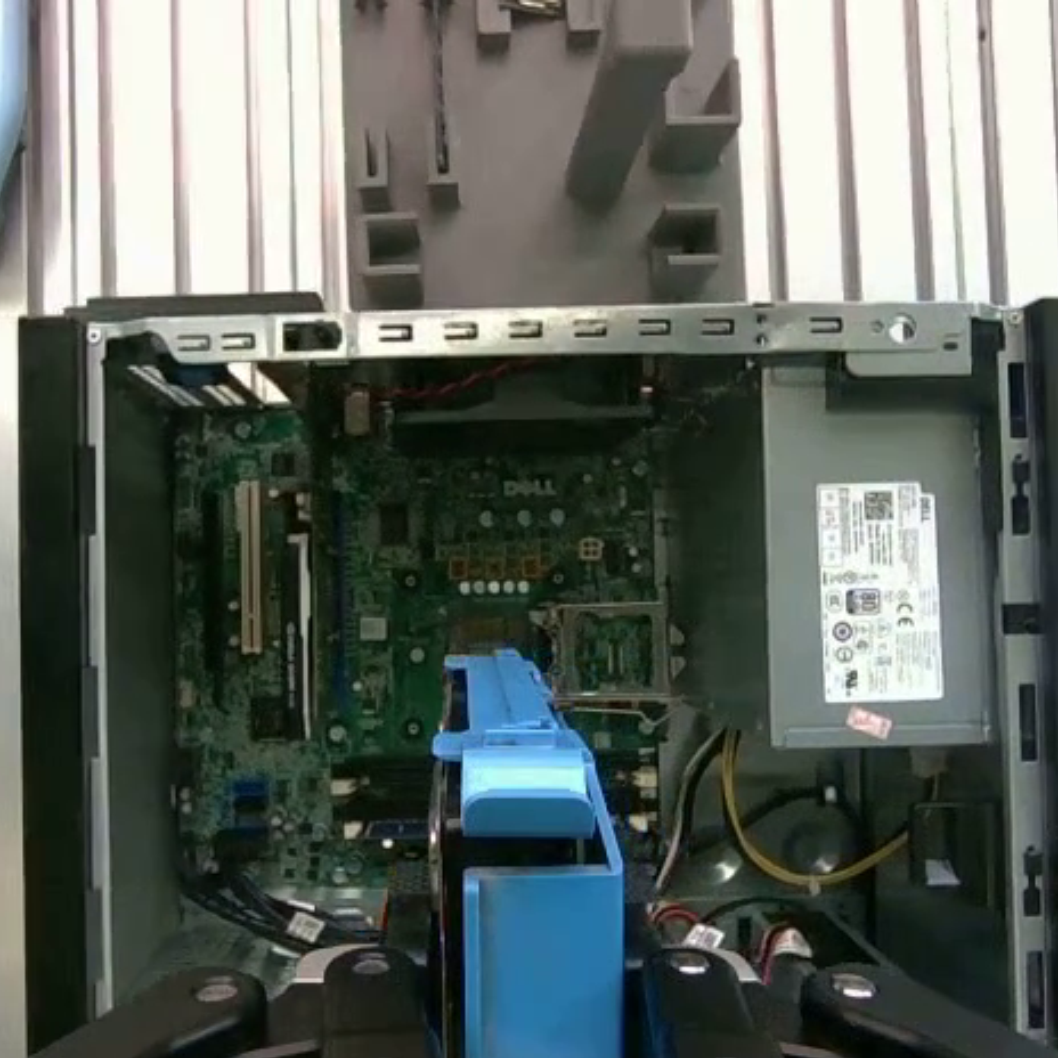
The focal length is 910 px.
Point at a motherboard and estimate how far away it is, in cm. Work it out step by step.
Pixel: (347, 559)
Edge pixels: (178, 647), (678, 647)
Span in pixels = 678 - 178 = 500 px
True span ≈ 24.8 cm
Depth = focal length * true span / span in pixels = 910 * 24.8 / 500 = 45.1 cm
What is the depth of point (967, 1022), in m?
0.102
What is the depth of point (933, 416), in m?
0.322
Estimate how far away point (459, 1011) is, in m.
0.121
